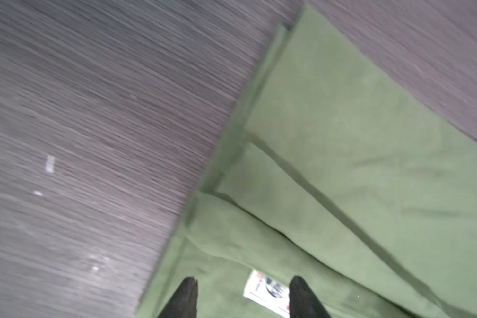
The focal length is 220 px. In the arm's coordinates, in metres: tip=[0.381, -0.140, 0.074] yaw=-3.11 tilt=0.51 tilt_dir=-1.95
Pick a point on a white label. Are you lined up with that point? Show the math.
White label: at (265, 291)
Going straight down, the gripper lands at: (219, 250)
Error right in the picture ≈ 0.034 m
Error up in the picture ≈ -0.032 m
Picture right, in the arm's axes = (cos(yaw), sin(yaw)) = (cos(-3.11), sin(-3.11)) = (-1.000, -0.032)
Picture up, in the arm's axes = (-sin(yaw), cos(yaw)) = (0.032, -1.000)
Move = error right · picture right + error up · picture up = 0.034 · (-1.000, -0.032) + (-0.032) · (0.032, -1.000) = (-0.035, 0.031) m
Target = tip + move = (0.381, -0.140) + (-0.035, 0.031) = (0.346, -0.109) m
Length of the move = √((-0.035)² + 0.031²) = 0.047 m
Lined up (within 0.02 m)? 0.047 ≥ 0.02, so no
